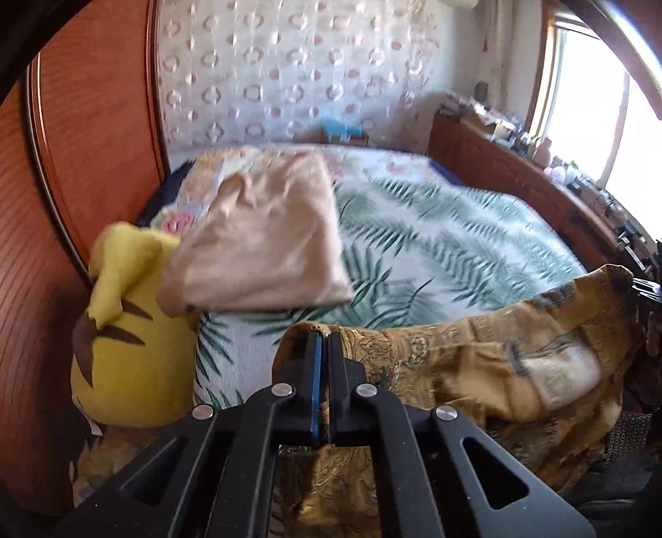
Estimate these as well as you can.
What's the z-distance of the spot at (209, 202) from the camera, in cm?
74
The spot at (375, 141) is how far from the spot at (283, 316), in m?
2.14
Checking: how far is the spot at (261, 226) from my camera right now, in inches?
11
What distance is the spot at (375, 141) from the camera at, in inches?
76
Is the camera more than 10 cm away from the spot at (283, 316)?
yep
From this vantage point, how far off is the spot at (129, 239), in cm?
33
